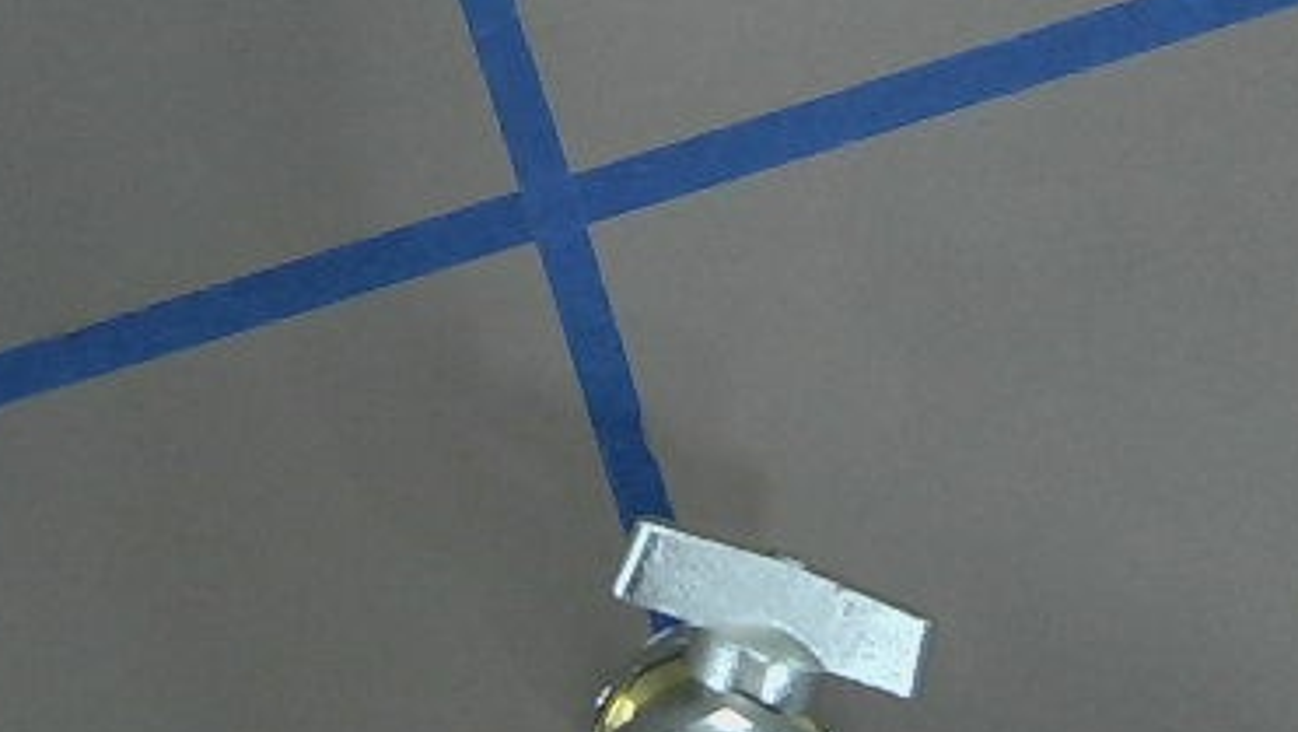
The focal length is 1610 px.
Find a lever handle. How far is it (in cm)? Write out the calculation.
Pixel: (774, 611)
Opposite edges: (628, 554), (922, 656)
Apparent size = sqrt((922 - 628)^2 + (656 - 554)^2) = 311 px
Real size ≈ 4.8 cm
Depth = focal length * real size / apparent size = 1610 * 4.8 / 311 = 24.8 cm
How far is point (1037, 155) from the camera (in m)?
0.302
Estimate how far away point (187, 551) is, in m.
0.312
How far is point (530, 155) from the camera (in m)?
0.309
